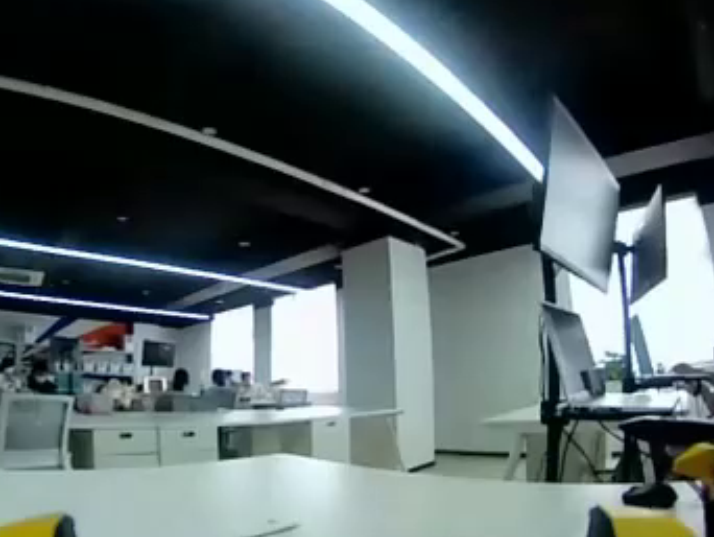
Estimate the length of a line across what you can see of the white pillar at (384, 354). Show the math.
Physical span ~ 100.1 cm
Endpoints: (345, 354), (431, 354)
Apparent span = 431 - 345 = 86 px
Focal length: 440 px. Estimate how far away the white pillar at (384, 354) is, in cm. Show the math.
Distance from the camera = focal length * physical span / apparent span = 440 * 100.1 / 86 = 512.1 cm
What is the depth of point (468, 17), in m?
2.05
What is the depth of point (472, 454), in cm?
519.1
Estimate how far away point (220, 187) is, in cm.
383.2
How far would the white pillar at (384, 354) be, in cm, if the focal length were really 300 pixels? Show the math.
Distance from the camera = focal length * physical span / apparent span = 300 * 100.1 / 86 = 349.2 cm
